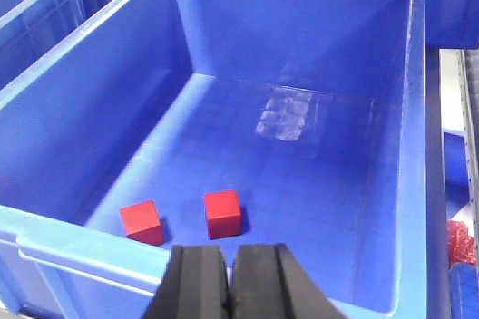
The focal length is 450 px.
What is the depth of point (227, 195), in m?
0.474
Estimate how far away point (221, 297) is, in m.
0.091
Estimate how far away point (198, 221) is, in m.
0.492
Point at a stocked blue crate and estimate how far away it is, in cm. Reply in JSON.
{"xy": [26, 19], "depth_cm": 53.9}
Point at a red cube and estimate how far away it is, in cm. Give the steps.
Location: (222, 205)
Opposite edges: (220, 192), (226, 236)
Span in pixels = sqrt((226 - 220)^2 + (236 - 192)^2) = 44 px
Physical span: about 4.6 cm
Distance from the camera = focal length * physical span / span in pixels = 450 * 4.6 / 44 = 47.0 cm
